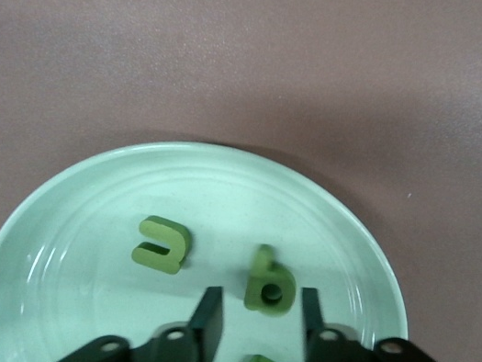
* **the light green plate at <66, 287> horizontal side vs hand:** left
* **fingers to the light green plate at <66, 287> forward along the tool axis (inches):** 0.7
